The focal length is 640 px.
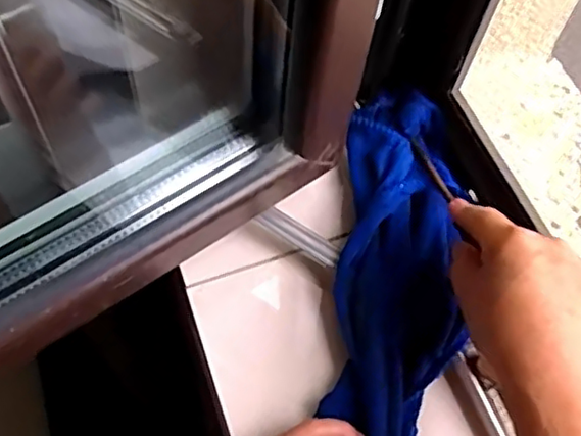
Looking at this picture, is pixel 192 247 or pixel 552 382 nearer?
pixel 552 382

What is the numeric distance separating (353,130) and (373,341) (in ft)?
0.531

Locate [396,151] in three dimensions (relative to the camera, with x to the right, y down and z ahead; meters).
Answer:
(0.076, -0.048, 0.459)

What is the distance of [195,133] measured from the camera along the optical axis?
408 mm

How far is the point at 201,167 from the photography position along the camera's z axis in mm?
403

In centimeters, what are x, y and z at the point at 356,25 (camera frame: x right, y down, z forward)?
(3.3, -9.7, 32.1)

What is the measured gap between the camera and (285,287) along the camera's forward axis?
0.454m

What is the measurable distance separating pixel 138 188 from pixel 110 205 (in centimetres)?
2.0

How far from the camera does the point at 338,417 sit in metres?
0.391

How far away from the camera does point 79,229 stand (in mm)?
374

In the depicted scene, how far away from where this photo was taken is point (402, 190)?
44.0cm

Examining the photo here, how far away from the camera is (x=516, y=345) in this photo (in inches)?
12.03

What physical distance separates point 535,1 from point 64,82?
0.388m

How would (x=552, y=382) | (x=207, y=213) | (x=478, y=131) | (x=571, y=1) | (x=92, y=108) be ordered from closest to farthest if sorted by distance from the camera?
1. (x=552, y=382)
2. (x=207, y=213)
3. (x=478, y=131)
4. (x=92, y=108)
5. (x=571, y=1)

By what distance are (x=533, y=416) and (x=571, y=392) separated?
0.77 inches

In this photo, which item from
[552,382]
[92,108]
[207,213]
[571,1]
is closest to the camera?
[552,382]

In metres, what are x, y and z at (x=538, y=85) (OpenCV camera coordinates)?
(0.218, -0.118, 0.568)

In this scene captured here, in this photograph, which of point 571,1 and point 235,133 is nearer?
point 235,133

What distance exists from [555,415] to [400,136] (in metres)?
0.235

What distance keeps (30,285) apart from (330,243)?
0.681ft

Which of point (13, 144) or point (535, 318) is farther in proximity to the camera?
point (13, 144)

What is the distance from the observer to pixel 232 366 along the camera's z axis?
1.409 feet

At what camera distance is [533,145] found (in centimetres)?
52.8
